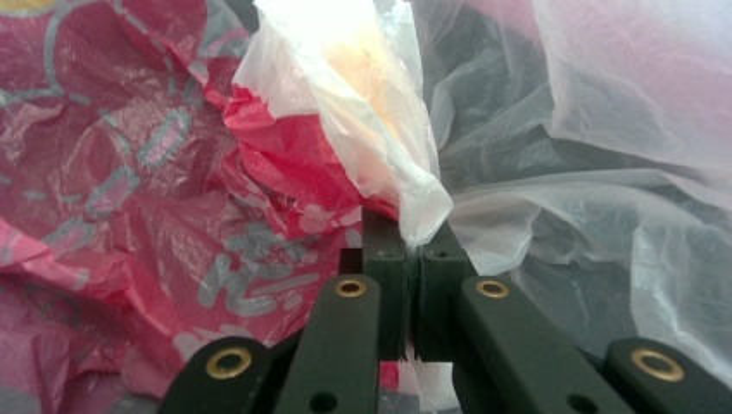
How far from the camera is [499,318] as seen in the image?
66 millimetres

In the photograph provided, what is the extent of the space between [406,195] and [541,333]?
43mm

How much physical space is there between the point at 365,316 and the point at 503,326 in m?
0.02

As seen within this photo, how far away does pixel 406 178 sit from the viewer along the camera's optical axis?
0.09 meters

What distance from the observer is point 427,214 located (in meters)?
0.09

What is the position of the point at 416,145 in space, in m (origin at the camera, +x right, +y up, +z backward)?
(0.014, 0.017, -0.104)

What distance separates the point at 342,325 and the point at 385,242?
2.9 centimetres

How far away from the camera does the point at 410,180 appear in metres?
0.09

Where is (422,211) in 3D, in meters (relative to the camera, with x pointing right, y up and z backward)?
(0.014, -0.001, -0.092)

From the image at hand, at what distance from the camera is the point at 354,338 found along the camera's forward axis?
0.06 m

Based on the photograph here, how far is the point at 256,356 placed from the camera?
0.06 metres

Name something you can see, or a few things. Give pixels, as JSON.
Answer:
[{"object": "red wrapping", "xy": [130, 173]}]

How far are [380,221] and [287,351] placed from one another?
48mm

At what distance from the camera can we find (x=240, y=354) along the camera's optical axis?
6.1 centimetres

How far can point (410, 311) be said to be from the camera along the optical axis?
0.09 metres
